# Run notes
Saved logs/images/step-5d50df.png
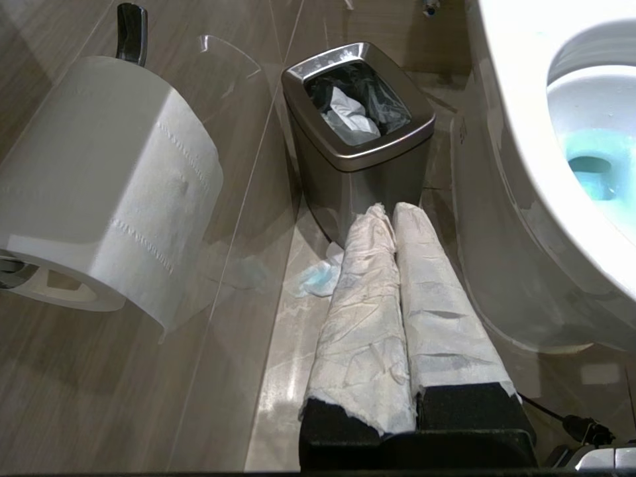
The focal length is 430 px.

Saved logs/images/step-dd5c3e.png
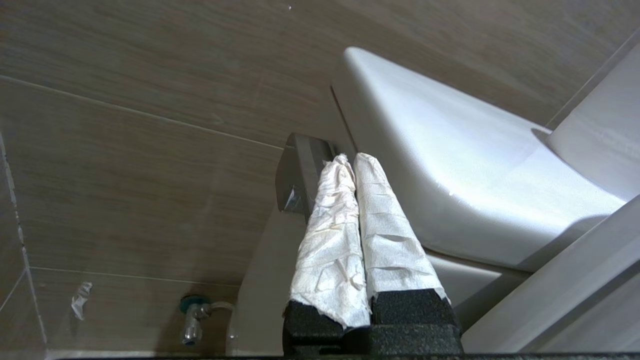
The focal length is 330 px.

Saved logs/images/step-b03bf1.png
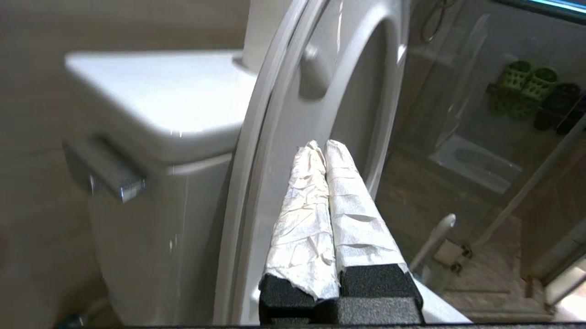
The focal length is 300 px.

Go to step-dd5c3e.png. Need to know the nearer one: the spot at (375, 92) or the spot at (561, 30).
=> the spot at (375, 92)
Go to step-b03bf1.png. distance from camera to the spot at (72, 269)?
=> 50.7 cm
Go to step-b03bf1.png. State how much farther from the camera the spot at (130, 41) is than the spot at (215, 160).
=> 17.7 cm
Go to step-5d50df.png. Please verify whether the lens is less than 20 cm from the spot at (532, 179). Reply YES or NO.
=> NO
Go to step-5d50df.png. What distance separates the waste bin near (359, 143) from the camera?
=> 66.1 cm
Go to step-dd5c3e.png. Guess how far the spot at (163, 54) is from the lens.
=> 31.5 cm
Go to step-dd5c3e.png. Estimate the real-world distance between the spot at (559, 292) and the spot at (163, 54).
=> 35.5 cm
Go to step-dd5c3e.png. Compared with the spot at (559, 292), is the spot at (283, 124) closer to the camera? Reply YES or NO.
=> NO
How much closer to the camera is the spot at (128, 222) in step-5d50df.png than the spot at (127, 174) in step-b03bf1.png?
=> 3.6 cm
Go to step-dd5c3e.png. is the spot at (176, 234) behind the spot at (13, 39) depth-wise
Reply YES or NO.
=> YES
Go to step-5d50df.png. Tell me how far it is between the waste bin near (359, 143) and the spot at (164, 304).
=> 49.2 cm
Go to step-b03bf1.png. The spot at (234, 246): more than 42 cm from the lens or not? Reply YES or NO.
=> NO
